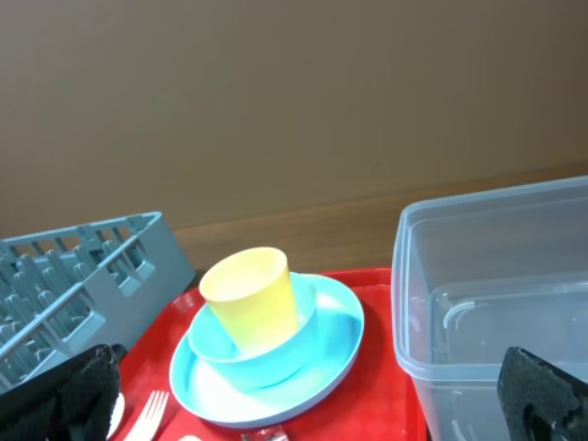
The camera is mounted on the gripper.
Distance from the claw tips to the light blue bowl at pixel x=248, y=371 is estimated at two hundred thirty-four millimetres.
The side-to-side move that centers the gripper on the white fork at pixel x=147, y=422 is one hundred thirty-eight millimetres to the left.
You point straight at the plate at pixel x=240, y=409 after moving fifty-five millimetres to the left and one hundred ninety-eight millimetres down.
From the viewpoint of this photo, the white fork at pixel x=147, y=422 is three hundred thirty-four millimetres away.
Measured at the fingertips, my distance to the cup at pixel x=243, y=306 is two hundred twenty-two millimetres.
